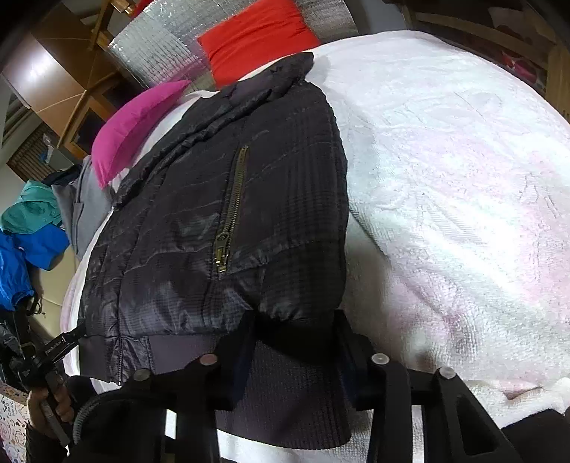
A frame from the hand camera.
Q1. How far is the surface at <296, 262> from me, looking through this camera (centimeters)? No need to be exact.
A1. 11

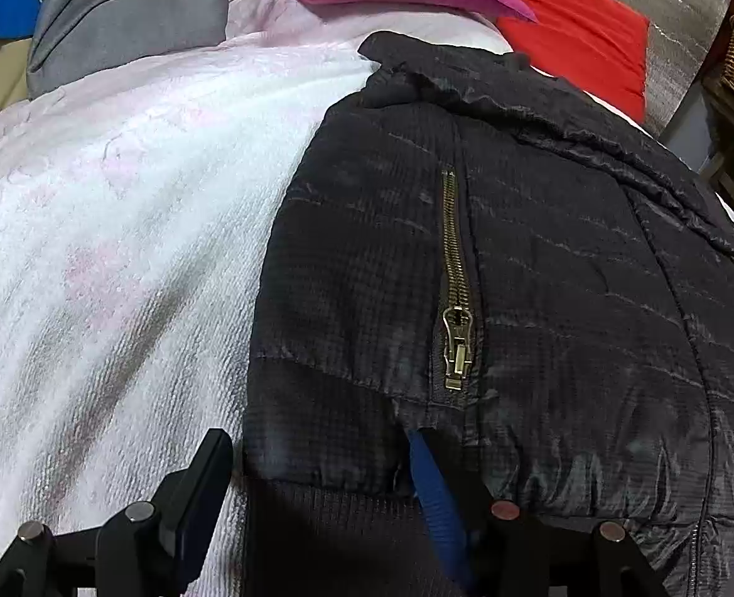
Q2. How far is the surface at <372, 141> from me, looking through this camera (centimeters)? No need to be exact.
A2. 22

